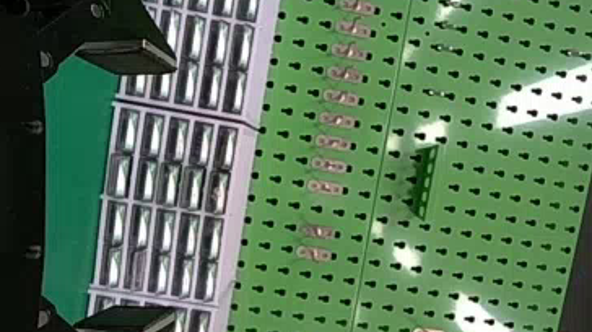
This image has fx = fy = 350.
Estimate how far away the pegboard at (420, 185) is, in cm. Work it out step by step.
Real size ≈ 76.1 cm
Opposite edges: (256, 160), (580, 211)
Apparent size = √((580 - 256)² + (211 - 160)²) = 328 px
Depth = focal length · real size / apparent size = 350 · 76.1 / 328 = 81.2 cm
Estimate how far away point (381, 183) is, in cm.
78.6
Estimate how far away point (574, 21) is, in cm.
78.8
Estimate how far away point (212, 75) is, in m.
0.603
